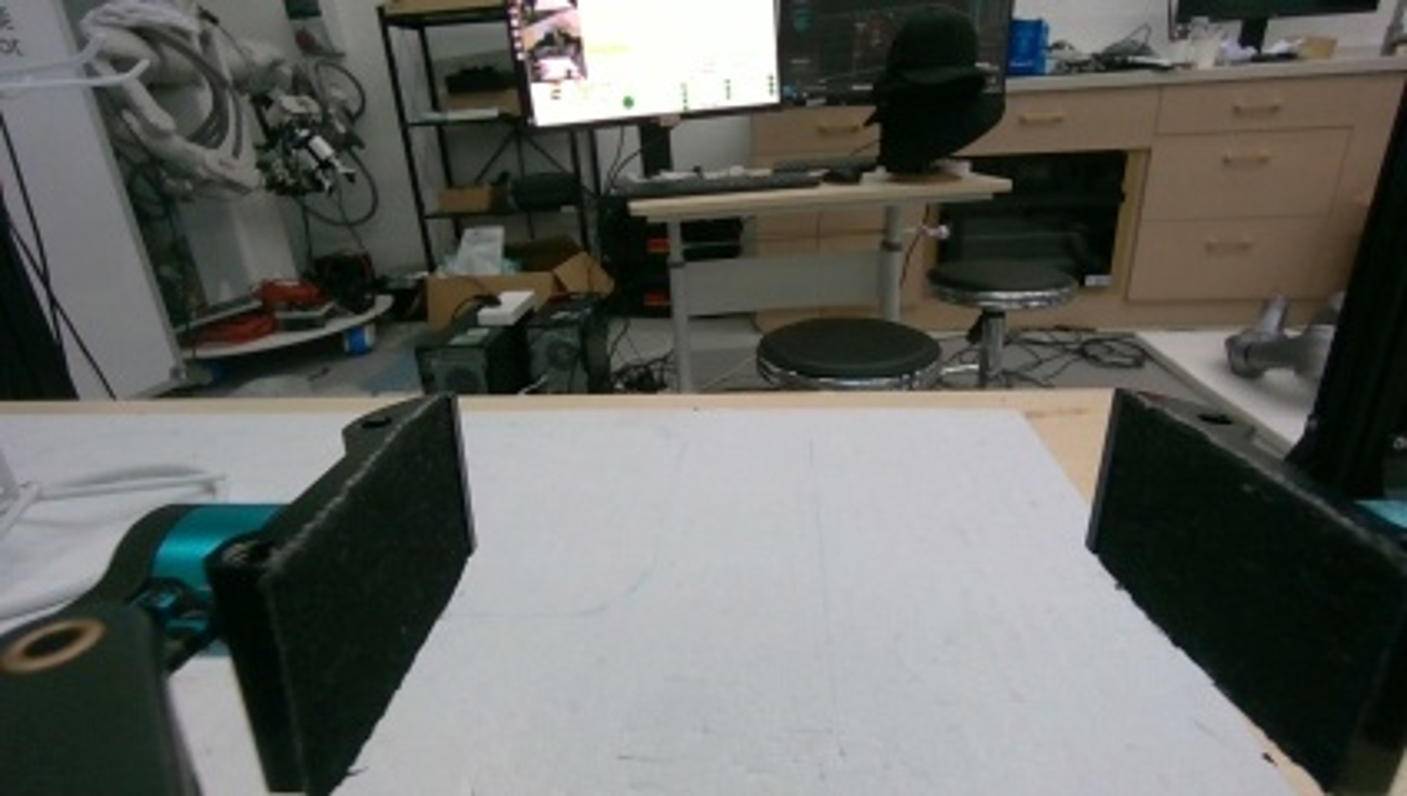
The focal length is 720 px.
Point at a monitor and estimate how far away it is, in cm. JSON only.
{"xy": [622, 61], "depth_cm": 166.1}
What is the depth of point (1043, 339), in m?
2.515
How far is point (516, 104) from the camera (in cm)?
293.6
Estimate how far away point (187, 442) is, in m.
0.462
